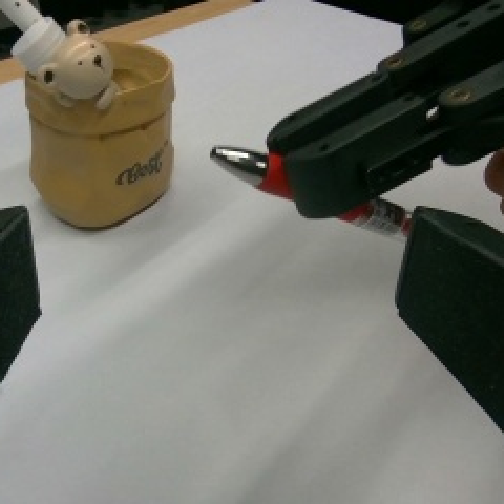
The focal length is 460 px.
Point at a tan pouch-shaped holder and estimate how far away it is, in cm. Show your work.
Location: (101, 166)
Endpoints: (32, 135), (169, 135)
Apparent span = 169 − 32 = 137 px
Physical span ≈ 7.2 cm
Depth = focal length × physical span / apparent span = 460 × 7.2 / 137 = 24.2 cm
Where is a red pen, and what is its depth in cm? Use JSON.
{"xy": [381, 215], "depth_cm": 14.7}
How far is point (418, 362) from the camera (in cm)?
20.1
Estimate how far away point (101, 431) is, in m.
0.18
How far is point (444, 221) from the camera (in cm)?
8.7
